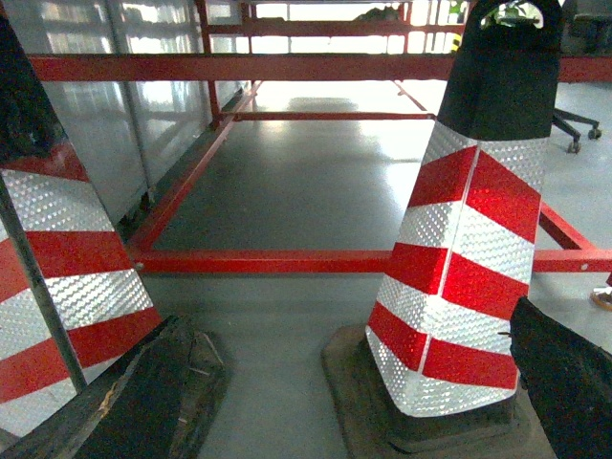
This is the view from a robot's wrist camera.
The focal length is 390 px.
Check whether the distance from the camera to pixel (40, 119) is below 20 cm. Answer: No
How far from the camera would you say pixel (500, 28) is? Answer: 39.8 cm
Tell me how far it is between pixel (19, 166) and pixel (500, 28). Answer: 51.3 cm
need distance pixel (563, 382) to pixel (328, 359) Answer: 70.3 cm
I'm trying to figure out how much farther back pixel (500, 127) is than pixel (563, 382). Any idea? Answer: 33.2 cm
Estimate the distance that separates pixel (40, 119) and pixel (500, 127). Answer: 48.8 cm
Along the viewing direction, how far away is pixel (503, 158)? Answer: 42.5 cm
